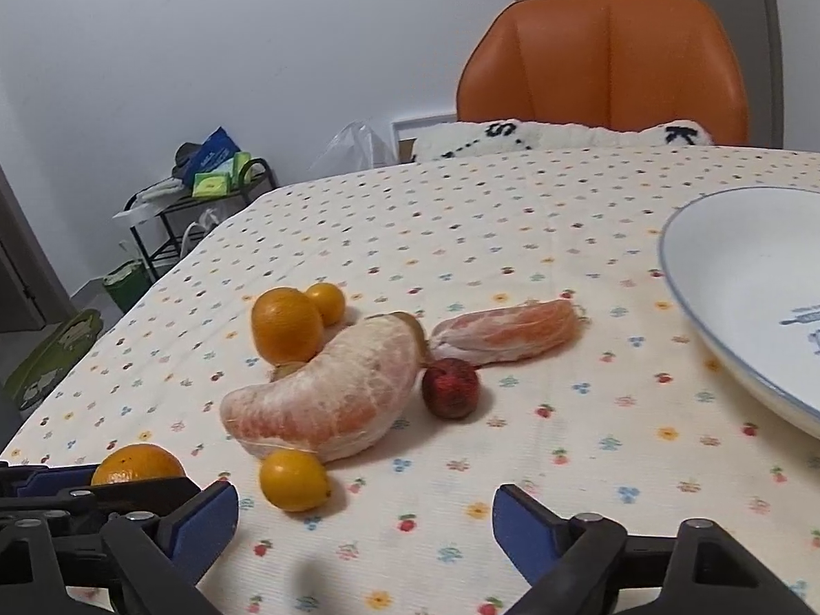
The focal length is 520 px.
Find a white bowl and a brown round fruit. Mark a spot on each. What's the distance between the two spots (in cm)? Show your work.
White bowl: at (787, 280), depth ≈ 20.4 cm
Brown round fruit: at (450, 383), depth ≈ 20.4 cm
Gap in the image plane ≈ 20.0 cm
Depth gap = 20.4 - 20.4 = 0.0 cm
Straight-line distance = sqrt(gap in the image plane^2 + depth gap^2) = sqrt(20.0^2 + 0.0^2) = 20.0 cm
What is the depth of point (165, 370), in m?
0.31
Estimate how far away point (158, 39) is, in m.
1.58
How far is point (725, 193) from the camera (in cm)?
22.6
